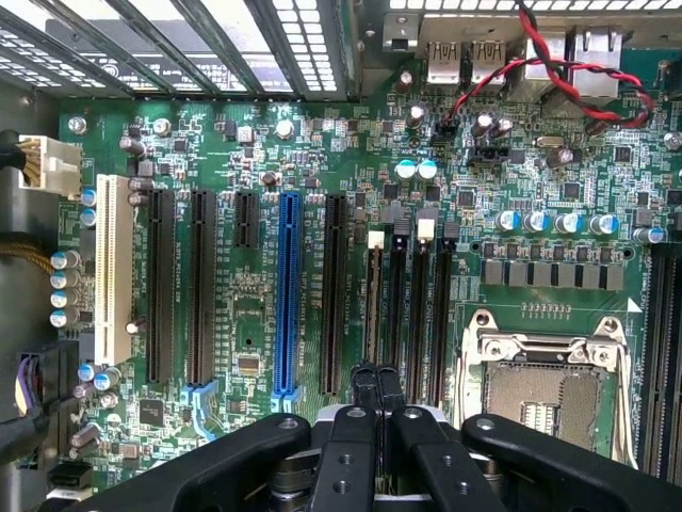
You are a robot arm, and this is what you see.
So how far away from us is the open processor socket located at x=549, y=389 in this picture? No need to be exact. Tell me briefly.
Maybe 0.19 meters.
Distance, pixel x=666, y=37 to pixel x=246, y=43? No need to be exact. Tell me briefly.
Just about 0.16 meters.
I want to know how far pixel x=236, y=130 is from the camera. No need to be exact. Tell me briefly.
0.19 meters from the camera.
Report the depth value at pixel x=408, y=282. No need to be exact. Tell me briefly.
About 0.19 meters from the camera.
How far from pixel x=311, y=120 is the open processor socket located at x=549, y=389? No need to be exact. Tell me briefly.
About 0.16 meters, straight-line.
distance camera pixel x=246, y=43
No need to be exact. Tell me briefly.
Around 0.14 meters.
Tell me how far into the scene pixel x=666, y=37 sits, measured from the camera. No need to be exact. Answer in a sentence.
Pixel x=666, y=37 sits about 0.16 meters away.
